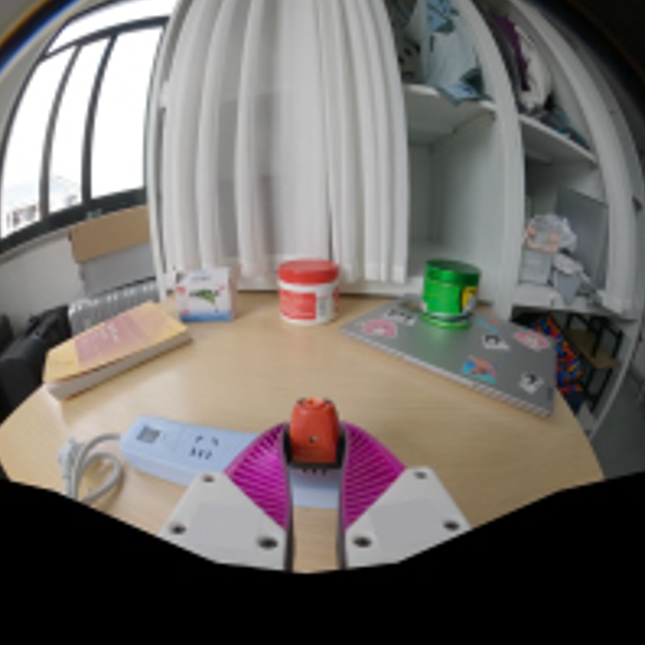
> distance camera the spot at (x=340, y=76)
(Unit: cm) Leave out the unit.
35.3
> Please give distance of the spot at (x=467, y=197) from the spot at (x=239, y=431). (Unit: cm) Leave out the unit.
80.4
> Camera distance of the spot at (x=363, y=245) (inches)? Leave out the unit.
19.0
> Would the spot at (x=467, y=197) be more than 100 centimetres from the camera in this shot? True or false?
false
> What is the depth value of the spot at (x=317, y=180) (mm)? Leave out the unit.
448
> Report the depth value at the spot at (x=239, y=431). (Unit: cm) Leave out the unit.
24.4
